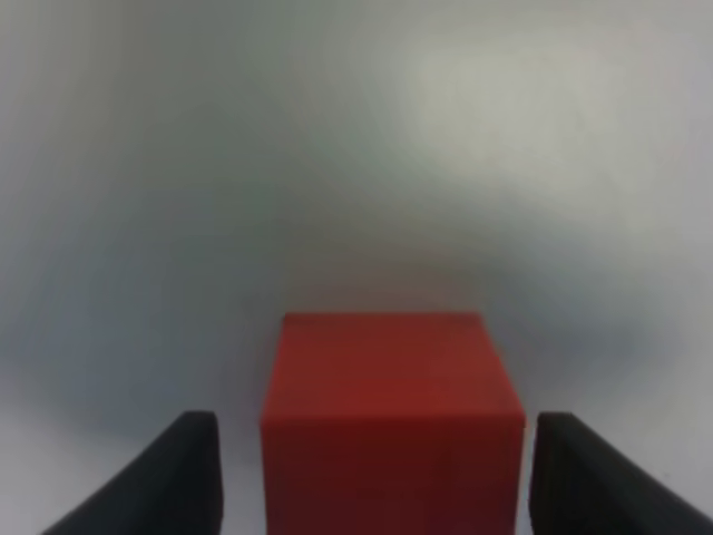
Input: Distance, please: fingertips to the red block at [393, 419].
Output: ~2.4 centimetres
